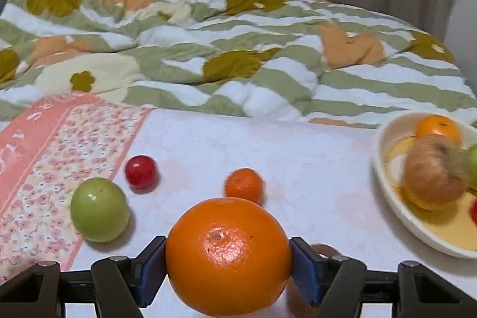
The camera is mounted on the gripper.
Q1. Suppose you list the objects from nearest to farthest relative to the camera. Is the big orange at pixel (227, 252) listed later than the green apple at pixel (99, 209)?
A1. no

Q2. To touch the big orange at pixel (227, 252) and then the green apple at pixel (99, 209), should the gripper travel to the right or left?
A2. left

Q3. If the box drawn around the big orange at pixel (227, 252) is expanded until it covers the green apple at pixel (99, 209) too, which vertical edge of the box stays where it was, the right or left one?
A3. right

